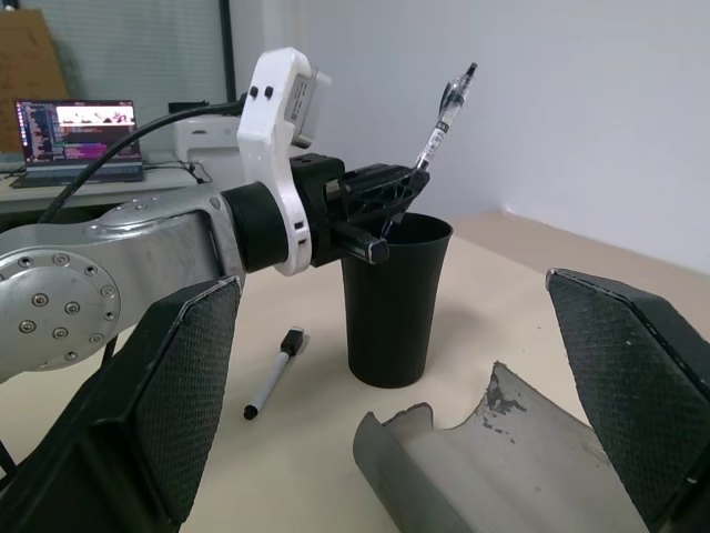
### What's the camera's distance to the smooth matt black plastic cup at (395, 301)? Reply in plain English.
It's roughly 29.2 centimetres from the lens.

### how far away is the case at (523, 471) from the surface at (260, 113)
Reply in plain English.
Somewhere around 24.1 centimetres.

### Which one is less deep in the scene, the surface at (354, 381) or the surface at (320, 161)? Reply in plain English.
The surface at (320, 161) is the nearer one.

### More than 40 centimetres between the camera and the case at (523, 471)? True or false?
False

